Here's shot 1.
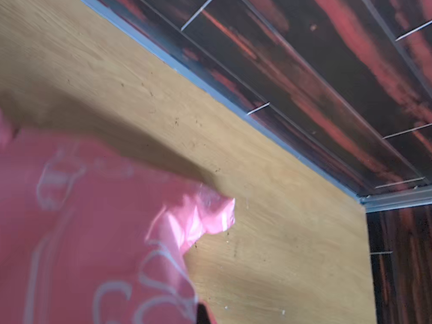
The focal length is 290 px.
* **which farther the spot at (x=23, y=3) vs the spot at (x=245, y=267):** The spot at (x=245, y=267)
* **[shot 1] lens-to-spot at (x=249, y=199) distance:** 571 mm
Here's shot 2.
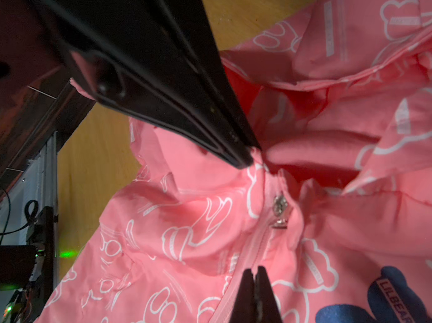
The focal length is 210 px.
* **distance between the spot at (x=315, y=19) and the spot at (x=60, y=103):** 603 mm
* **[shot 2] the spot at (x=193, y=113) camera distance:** 81 mm
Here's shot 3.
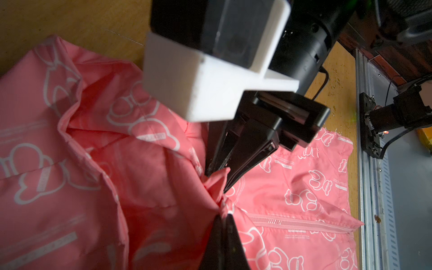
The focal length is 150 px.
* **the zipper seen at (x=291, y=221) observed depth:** 229 mm
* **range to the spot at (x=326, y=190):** 284 mm
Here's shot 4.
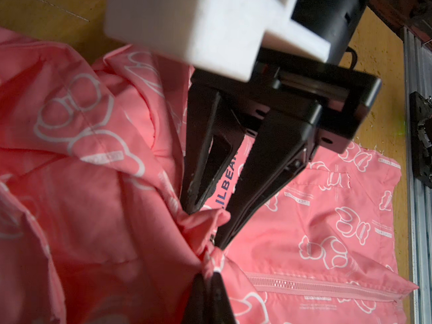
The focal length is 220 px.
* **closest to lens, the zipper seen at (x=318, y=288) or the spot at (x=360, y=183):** The zipper seen at (x=318, y=288)
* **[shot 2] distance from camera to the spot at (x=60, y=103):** 560 mm
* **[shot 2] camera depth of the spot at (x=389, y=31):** 119 mm
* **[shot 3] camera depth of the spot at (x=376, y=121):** 430 mm
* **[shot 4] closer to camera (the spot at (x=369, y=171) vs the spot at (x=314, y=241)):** The spot at (x=314, y=241)
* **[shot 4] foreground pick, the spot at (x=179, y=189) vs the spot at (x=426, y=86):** The spot at (x=179, y=189)
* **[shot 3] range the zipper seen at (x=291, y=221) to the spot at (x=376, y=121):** 428 mm
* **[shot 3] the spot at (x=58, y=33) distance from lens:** 194 mm
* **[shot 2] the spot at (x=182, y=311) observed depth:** 199 mm
